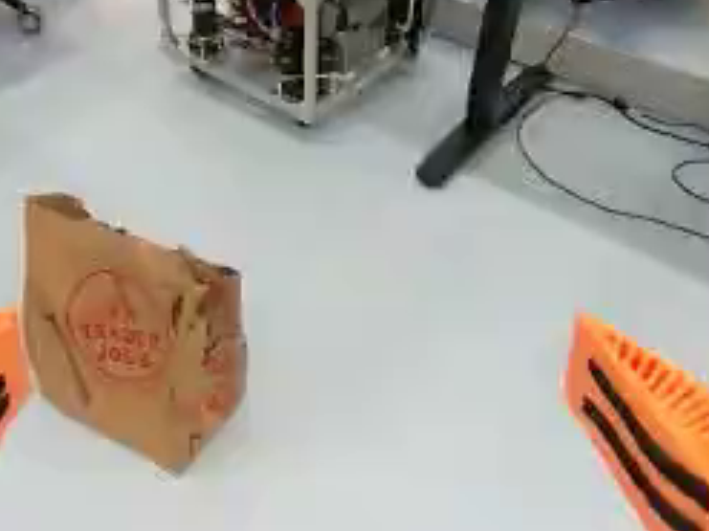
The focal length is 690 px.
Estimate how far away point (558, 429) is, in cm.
108.3
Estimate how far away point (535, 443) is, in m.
1.064
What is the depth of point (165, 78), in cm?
184.7
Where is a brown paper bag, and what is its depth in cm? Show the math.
Pixel: (133, 331)
Opposite edges: (24, 291), (241, 390)
Apparent size = √((241 - 24)² + (390 - 291)²) = 239 px
Actual size ≈ 36.4 cm
Depth = focal length × actual size / apparent size = 690 × 36.4 / 239 = 105.1 cm
